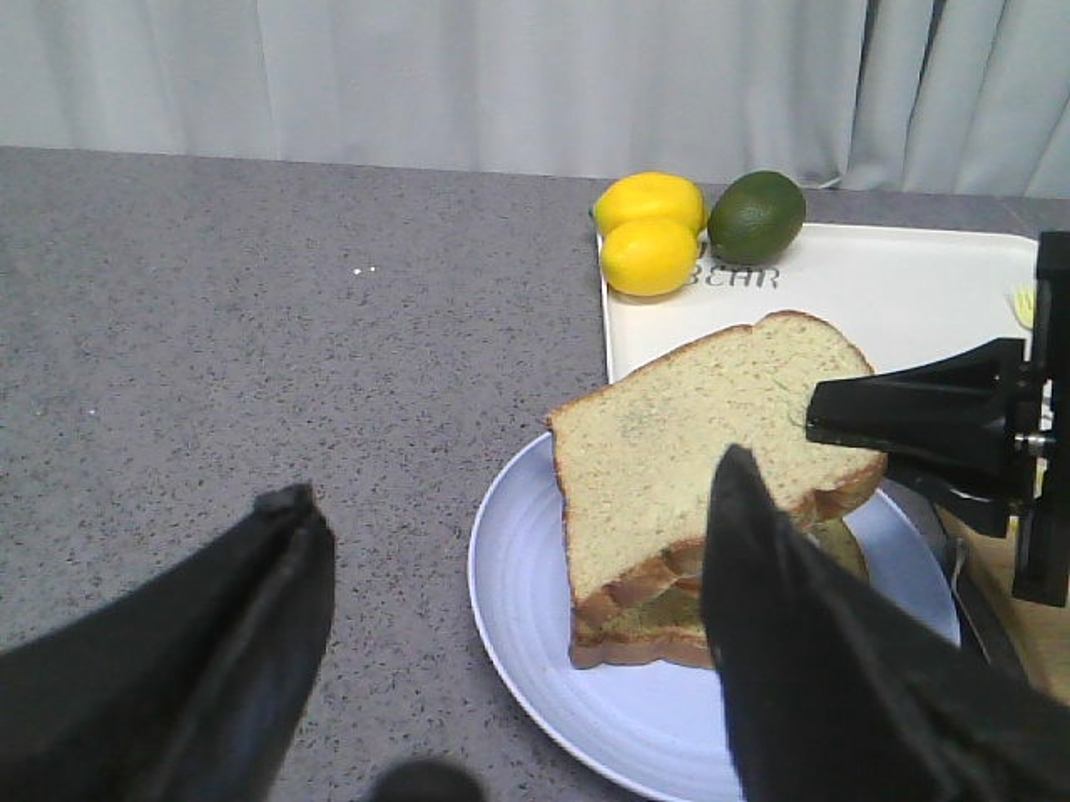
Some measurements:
1. To push the lime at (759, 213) off the farther of the photo's left and right edges, which side of it do I poke, left or right?
Right.
2. Moving the lime the least distance sideways to touch a side border, which border, left or right, would it touch?
Right.
